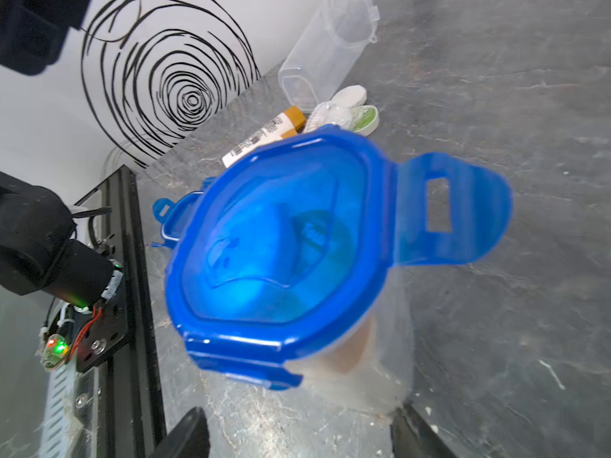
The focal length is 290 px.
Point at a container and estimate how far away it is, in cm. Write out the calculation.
Location: (338, 33)
Edges: (303, 32), (353, 63)
Size in the image = √((353 - 303)² + (63 - 32)²) = 59 px
Real size ≈ 8.0 cm
Distance from the camera = focal length · real size / size in the image = 290 · 8.0 / 59 = 39.3 cm
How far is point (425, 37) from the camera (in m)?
0.39
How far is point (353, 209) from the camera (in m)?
0.09
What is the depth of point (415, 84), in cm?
34.3
